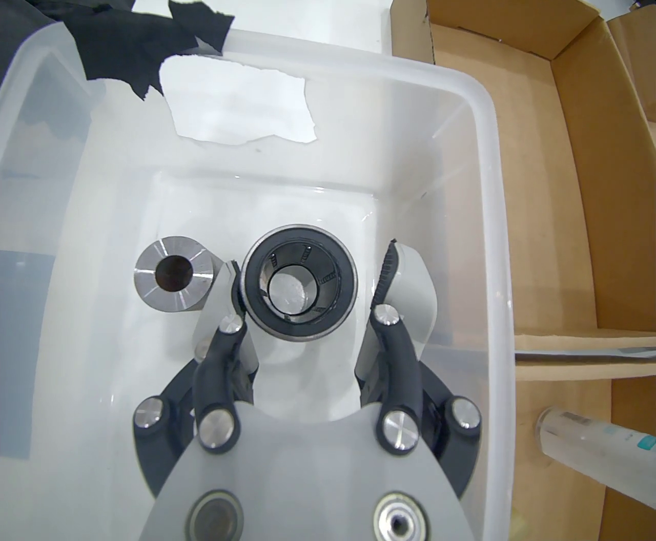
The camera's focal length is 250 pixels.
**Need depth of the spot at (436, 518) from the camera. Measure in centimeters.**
Measured from the camera, the spot at (436, 518) is 4.4 cm away.

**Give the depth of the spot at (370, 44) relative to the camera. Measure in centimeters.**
Seen from the camera, the spot at (370, 44) lies at a depth of 22.8 cm.

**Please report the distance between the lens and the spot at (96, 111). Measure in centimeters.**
The z-distance from the camera to the spot at (96, 111) is 11.8 cm.

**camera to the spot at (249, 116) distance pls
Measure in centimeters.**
The spot at (249, 116) lies at roughly 12.8 cm from the camera.

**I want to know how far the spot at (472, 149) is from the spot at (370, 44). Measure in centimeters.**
The spot at (370, 44) lies at a distance from the spot at (472, 149) of about 20.2 cm.

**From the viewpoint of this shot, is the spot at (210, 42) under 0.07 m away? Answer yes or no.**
No.

